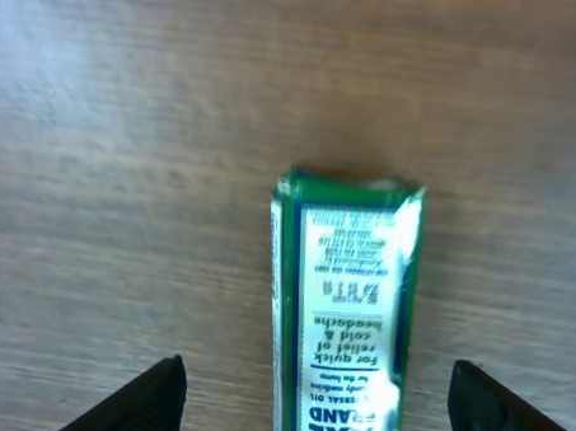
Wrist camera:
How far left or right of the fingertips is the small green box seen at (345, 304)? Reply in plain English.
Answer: From here, 0.007m to the right.
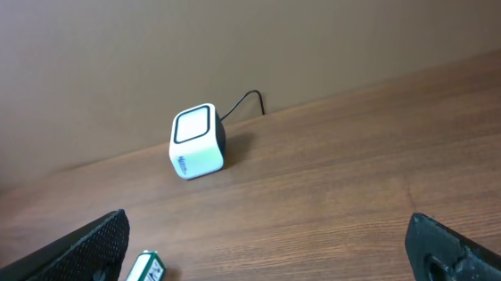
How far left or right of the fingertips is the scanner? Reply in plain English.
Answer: From here, 0.121m to the left.
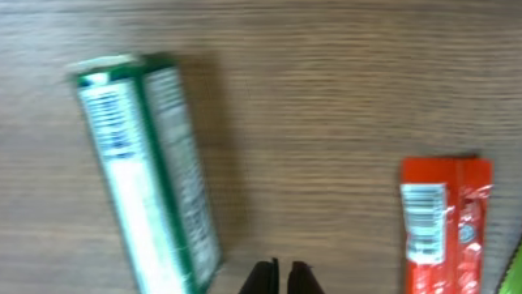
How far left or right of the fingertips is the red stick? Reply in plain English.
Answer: From here, 0.064m to the right.
